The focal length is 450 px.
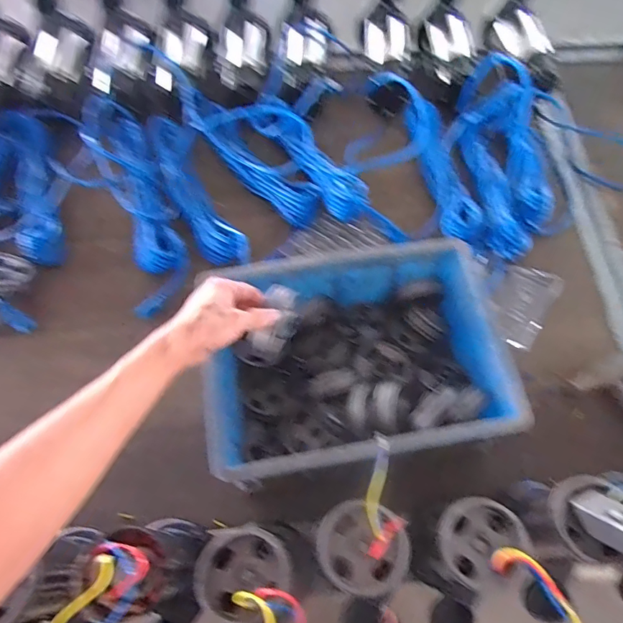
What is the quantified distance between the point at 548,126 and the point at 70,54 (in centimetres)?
105.2

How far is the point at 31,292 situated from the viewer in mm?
837

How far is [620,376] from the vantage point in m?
0.70

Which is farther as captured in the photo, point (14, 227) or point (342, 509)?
point (14, 227)

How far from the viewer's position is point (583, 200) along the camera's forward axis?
89.2cm

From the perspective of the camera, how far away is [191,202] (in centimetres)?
89.6

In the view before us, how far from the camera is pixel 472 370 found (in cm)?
64.4

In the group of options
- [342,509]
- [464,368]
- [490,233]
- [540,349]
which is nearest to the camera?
[342,509]

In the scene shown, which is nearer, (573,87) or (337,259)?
(337,259)

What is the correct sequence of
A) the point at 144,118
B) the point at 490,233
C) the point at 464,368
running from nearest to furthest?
the point at 464,368 < the point at 490,233 < the point at 144,118

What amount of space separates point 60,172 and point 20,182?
0.12 m

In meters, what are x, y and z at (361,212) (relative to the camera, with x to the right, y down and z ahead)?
(0.100, -0.181, 0.865)

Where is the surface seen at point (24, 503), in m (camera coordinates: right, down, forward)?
(-0.214, 0.146, 0.340)

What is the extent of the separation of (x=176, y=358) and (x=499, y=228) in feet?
2.11

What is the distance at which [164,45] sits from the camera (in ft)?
3.46

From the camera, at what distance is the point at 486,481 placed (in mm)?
635

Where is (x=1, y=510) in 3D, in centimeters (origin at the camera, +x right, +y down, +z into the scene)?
(-22.5, 14.7, 33.1)

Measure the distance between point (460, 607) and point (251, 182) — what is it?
0.79 metres

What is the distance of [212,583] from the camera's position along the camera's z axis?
442mm

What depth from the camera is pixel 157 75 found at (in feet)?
3.26

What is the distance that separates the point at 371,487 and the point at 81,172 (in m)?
0.80

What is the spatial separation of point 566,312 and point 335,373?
445 mm

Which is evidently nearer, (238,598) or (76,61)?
(238,598)
